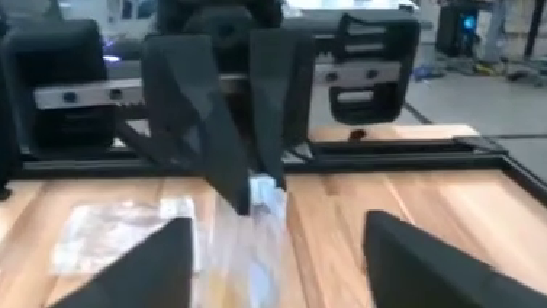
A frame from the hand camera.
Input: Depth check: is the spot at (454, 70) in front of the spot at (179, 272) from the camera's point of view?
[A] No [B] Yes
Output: A
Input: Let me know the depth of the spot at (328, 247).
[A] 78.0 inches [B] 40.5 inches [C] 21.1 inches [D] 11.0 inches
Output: C
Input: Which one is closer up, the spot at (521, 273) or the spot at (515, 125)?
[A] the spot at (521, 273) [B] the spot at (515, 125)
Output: A
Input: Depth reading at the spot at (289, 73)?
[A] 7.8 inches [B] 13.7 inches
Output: A
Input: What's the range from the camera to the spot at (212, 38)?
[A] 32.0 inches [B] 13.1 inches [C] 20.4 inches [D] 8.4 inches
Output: D
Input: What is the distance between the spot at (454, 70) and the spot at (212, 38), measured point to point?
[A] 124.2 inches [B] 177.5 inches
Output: B
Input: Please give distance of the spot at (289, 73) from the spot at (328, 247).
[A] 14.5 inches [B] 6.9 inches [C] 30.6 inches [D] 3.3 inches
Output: A
